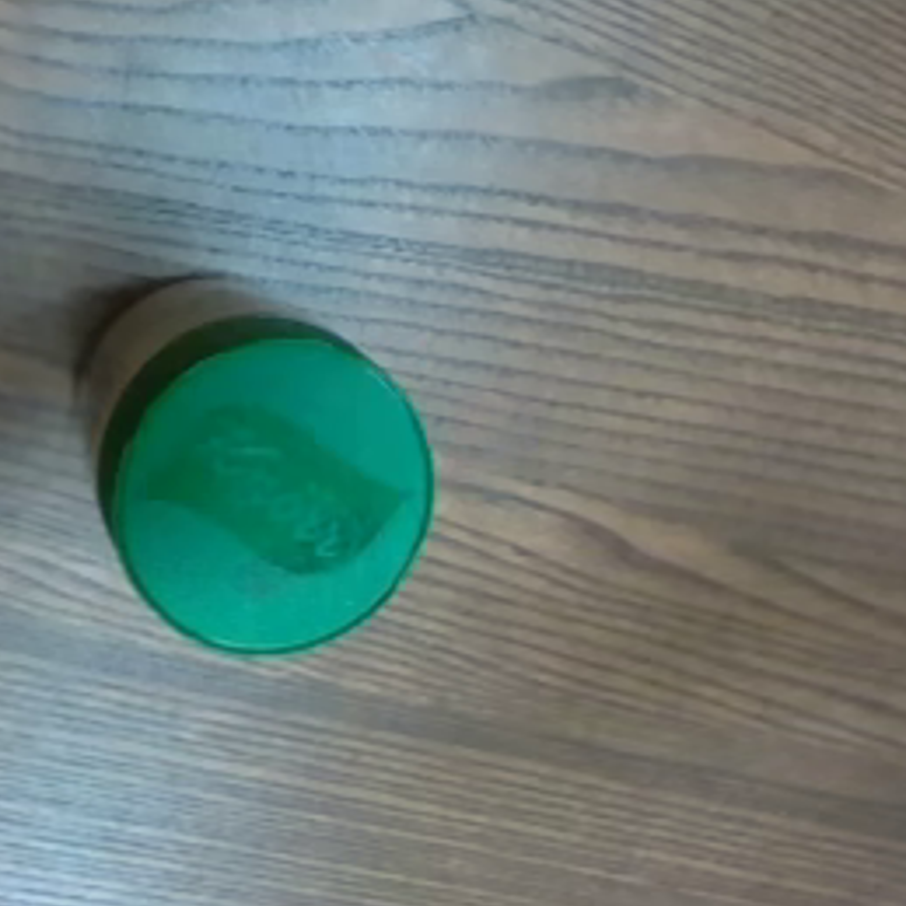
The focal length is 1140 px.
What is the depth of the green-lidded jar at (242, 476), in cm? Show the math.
Physical span ≈ 6.4 cm
Edge pixels: (165, 619), (322, 330)
Span in pixels = sqrt((322 - 165)^2 + (619 - 330)^2) = 329 px
Distance = focal length * physical span / span in pixels = 1140 * 6.4 / 329 = 22.2 cm
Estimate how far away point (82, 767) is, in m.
0.31
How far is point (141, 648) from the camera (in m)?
0.31
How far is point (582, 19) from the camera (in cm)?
31.9
